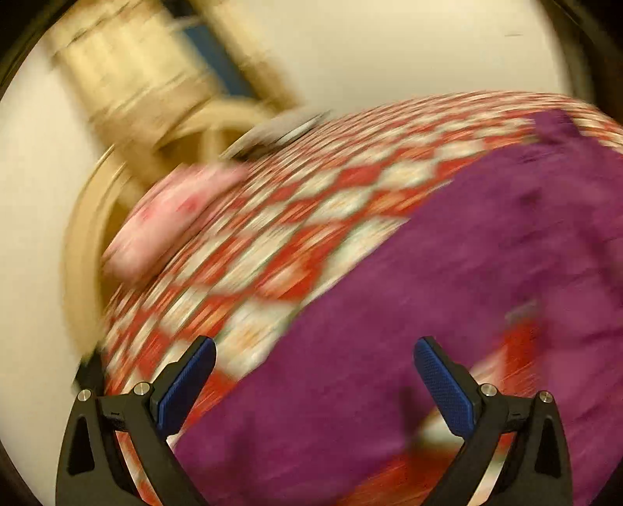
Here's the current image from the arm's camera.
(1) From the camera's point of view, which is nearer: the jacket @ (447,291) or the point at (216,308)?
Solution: the jacket @ (447,291)
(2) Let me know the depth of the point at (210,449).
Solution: 14.3 cm
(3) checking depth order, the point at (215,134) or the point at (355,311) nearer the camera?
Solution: the point at (355,311)
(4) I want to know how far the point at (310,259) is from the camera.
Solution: 30.1 cm
